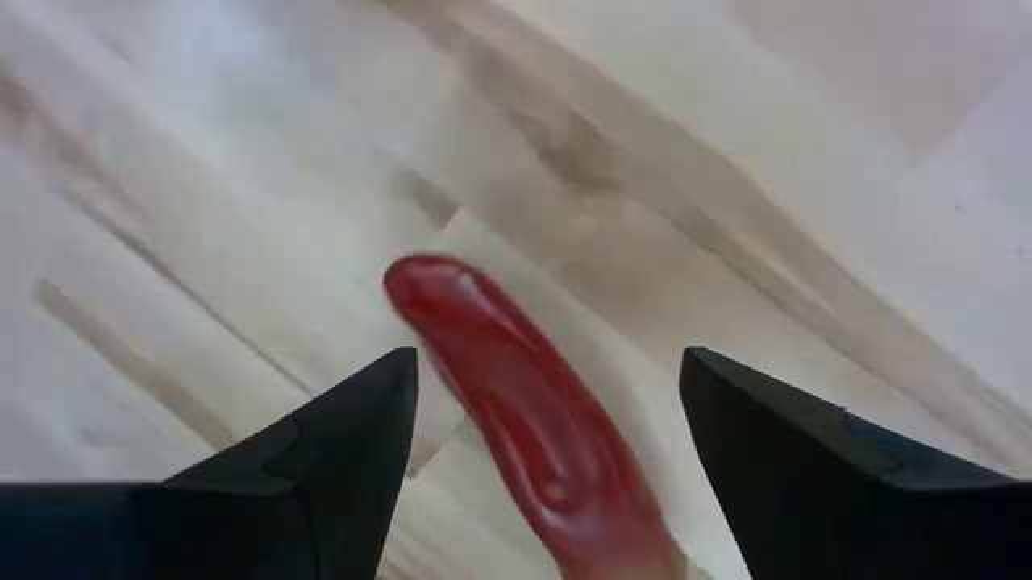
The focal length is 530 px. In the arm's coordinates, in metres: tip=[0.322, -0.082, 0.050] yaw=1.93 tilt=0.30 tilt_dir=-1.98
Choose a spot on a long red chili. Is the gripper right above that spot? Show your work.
Long red chili: pixel (520, 401)
Where the gripper would land: (585, 317)
Error right in the picture ~ -0.016 m
Error up in the picture ~ -0.020 m
Picture right, in the arm's axes = (cos(yaw), sin(yaw)) = (cos(1.93), sin(1.93)) = (-0.352, 0.936)
Picture up, in the arm's axes = (-sin(yaw), cos(yaw)) = (-0.936, -0.352)
Move = error right * picture right + error up * picture up = -0.016 * (-0.352, 0.936) + (-0.020) * (-0.936, -0.352) = (0.024, -0.008) m
Target = tip + move = (0.322, -0.082) + (0.024, -0.008) = (0.346, -0.090) m
Length of the move = sqrt(0.024**2 + (-0.008)**2) = 0.025 m
Lined up (within 0.02 m)? 0.025 >= 0.02, so no
